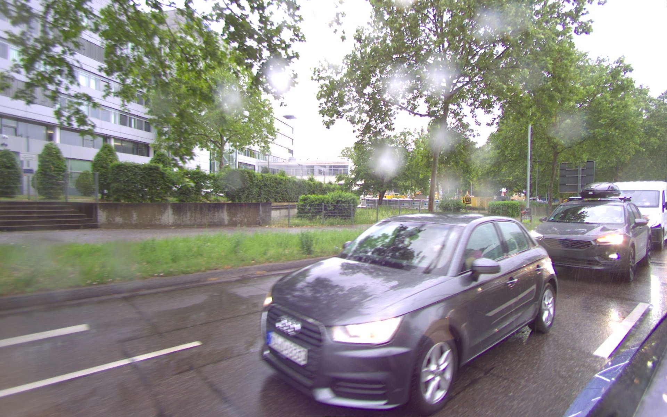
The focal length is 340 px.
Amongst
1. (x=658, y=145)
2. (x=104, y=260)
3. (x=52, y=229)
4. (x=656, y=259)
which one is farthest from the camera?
(x=658, y=145)

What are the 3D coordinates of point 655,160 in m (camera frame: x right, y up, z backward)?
(37.02, 4.81, -39.17)

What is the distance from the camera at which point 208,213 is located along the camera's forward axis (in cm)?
1790

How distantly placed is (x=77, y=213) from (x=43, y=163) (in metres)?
3.95

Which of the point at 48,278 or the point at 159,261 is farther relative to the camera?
the point at 159,261

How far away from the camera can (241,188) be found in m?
19.5

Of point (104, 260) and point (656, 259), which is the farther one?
point (656, 259)

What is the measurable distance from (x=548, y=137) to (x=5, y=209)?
3016 cm

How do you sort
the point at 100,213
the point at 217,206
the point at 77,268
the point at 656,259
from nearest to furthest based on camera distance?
the point at 77,268
the point at 656,259
the point at 100,213
the point at 217,206

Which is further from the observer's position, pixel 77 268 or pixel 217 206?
pixel 217 206

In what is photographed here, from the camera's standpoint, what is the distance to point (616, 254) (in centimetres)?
667

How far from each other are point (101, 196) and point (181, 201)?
3.53 meters

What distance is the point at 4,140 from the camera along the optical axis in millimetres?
29968

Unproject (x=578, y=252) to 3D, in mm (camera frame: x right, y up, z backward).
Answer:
(5009, -924, -6915)

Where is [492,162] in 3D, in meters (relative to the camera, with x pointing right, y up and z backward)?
(13.07, 3.20, -27.51)

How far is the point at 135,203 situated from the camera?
15.7 metres

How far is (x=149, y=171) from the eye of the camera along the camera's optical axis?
16143mm

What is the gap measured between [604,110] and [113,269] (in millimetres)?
26853

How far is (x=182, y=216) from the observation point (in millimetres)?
17047

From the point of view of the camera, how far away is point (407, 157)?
35457 millimetres

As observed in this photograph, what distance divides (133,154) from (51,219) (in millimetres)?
44172

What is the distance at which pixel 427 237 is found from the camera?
4.38 meters

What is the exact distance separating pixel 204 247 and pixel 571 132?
2560 cm
